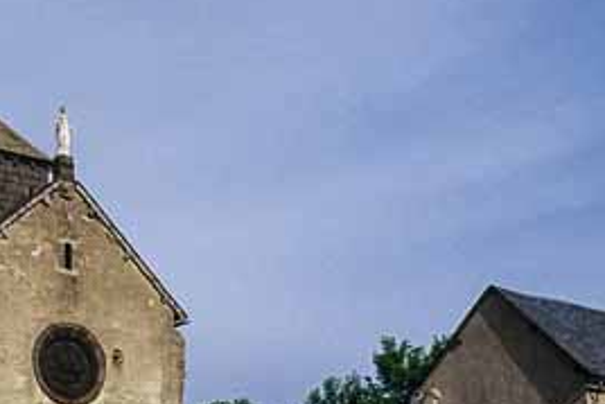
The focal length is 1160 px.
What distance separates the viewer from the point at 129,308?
102 feet

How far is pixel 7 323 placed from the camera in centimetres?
2845

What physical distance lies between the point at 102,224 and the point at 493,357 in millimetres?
12780

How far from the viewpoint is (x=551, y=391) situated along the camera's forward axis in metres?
33.3

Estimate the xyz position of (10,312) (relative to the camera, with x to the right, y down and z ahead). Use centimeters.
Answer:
(-731, 276, 2856)

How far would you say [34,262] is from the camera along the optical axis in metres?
29.4

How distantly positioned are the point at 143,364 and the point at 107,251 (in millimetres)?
3188

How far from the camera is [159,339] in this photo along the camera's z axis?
31372 mm

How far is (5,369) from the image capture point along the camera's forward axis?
28066 millimetres

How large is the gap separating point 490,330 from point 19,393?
49.0 ft

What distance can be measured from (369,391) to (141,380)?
73.8 ft

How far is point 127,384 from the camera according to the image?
99.5 feet

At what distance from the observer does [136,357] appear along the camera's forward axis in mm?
30714

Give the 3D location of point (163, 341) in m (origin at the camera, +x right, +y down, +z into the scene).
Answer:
(-3.80, 3.83, 31.44)

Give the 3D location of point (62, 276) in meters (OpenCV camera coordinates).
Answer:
(-6.25, 1.93, 29.83)

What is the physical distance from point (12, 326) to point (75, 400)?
2513 mm

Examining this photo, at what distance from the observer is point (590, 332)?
36365 millimetres
